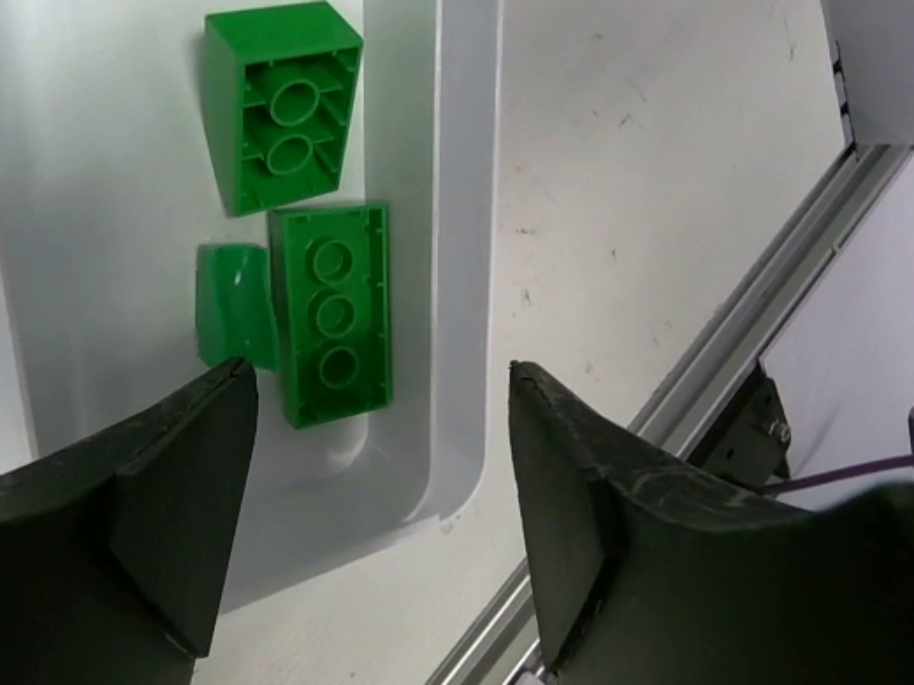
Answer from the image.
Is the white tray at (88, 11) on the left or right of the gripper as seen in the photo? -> left
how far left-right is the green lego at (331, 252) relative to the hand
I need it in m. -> 0.016 metres to the left
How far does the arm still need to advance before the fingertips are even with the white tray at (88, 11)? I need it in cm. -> 7.0 centimetres
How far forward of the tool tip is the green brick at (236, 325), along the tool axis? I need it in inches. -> 1.1 inches
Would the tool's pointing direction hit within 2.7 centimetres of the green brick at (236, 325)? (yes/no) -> no
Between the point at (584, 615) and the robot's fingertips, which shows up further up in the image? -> the robot's fingertips
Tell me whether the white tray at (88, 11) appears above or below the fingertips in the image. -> above
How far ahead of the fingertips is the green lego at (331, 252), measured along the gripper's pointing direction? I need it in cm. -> 5.6 centimetres
